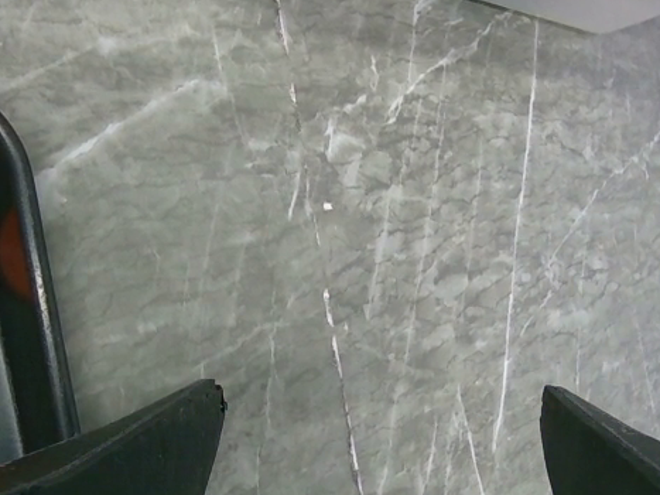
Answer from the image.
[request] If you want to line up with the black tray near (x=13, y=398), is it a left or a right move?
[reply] left
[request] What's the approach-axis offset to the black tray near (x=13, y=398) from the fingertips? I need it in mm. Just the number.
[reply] 19
